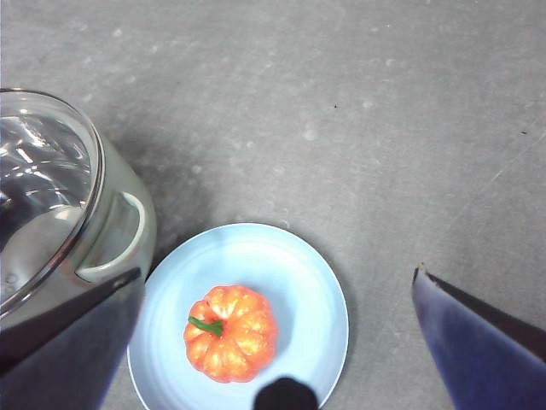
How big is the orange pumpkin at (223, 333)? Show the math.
Actual size ≈ 7.6 cm
Opposite edges: (184, 333), (276, 333)
Apparent size = 276 - 184 = 92 px
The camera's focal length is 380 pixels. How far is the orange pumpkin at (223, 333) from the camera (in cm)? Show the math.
Depth = focal length · actual size / apparent size = 380 · 7.6 / 92 = 31.4 cm
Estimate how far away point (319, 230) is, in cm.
41.4
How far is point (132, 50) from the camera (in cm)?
57.7
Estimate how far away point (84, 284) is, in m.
0.292
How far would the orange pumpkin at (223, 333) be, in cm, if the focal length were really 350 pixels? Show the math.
Depth = focal length · actual size / apparent size = 350 · 7.6 / 92 = 28.9 cm
